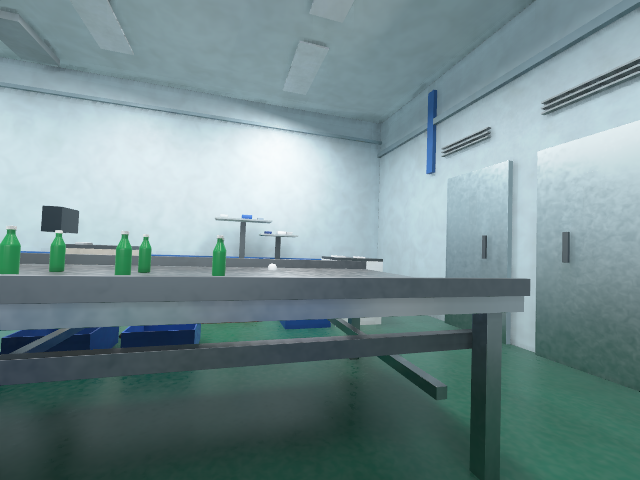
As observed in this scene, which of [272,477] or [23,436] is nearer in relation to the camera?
[272,477]

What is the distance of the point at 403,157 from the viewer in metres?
5.941

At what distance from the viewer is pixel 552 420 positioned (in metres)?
1.915

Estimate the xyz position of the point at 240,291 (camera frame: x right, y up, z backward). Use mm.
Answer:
(-269, -174, -1009)

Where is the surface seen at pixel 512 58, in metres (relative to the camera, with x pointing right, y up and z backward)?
(2.379, 2.243, -3.690)

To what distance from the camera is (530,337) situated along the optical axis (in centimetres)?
332.2

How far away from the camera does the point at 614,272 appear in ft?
8.433

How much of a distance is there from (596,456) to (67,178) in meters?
7.120

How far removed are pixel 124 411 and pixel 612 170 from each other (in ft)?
13.761

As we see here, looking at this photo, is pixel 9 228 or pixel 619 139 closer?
pixel 9 228

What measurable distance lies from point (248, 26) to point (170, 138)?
2614 millimetres

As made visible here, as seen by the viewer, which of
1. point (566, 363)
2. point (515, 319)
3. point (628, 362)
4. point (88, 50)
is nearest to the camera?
point (628, 362)

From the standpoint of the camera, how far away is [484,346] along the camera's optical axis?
1392 mm

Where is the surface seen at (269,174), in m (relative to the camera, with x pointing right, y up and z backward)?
(-1.036, 1.343, -6.123)

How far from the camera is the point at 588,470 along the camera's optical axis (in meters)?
1.473

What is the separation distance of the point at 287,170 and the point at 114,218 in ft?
10.797

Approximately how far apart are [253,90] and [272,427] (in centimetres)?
560.9

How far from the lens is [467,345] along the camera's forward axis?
146.4 centimetres

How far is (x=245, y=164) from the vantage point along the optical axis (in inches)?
235.66

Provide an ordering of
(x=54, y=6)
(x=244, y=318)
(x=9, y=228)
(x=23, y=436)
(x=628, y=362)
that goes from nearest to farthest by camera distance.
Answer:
(x=244, y=318)
(x=9, y=228)
(x=23, y=436)
(x=628, y=362)
(x=54, y=6)

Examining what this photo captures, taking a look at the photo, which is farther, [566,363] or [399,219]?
[399,219]

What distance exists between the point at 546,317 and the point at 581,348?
1.270 feet

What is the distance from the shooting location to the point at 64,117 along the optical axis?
5.112m
